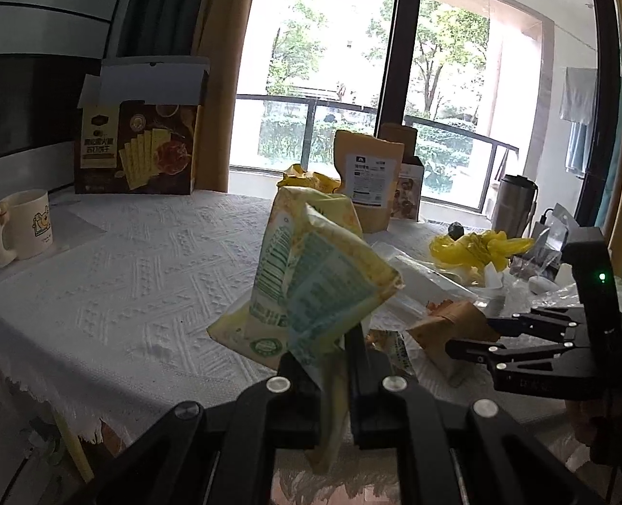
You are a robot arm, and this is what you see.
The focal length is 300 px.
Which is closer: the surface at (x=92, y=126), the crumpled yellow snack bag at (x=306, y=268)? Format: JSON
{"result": "crumpled yellow snack bag at (x=306, y=268)"}
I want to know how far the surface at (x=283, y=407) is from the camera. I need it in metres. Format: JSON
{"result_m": 0.074}
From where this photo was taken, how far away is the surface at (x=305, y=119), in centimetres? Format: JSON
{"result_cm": 219.3}
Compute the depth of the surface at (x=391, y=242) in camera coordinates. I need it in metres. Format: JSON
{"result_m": 0.532}
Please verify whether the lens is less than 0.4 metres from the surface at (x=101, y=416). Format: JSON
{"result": true}
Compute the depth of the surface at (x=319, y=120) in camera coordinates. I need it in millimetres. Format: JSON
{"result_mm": 2185}
